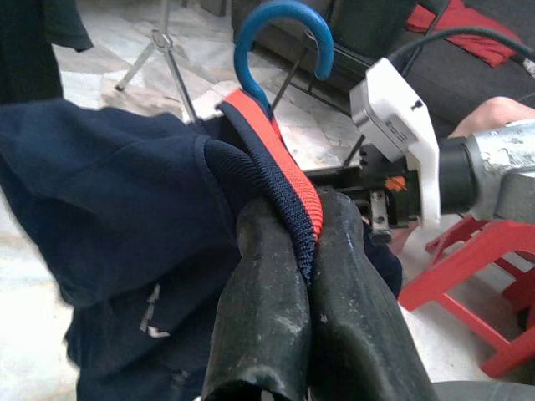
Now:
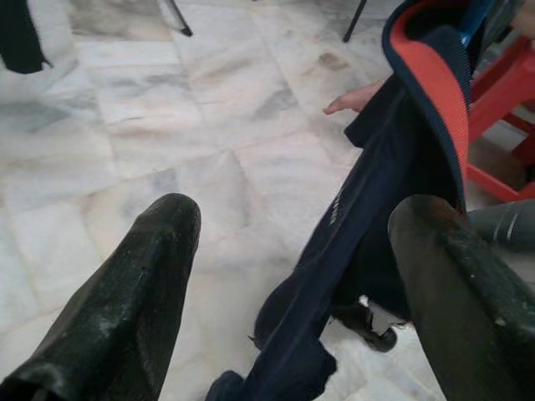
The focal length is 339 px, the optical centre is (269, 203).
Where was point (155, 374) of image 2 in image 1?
on the gripper
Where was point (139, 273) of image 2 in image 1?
on the gripper
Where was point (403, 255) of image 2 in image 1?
on the gripper
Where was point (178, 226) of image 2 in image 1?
on the gripper
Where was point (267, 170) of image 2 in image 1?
hidden
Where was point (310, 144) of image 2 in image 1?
hidden
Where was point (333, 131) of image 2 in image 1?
hidden
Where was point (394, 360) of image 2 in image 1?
out of view
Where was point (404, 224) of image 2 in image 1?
on the gripper
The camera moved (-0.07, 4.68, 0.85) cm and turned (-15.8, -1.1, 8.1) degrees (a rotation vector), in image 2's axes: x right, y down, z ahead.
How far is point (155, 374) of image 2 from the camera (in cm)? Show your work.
Same point in image 1: it moves with the camera, so can't triangulate
Estimated depth: about 6.9 cm
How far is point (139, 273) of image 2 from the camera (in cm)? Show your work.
Same point in image 1: it moves with the camera, so can't triangulate
Estimated depth: about 6.2 cm
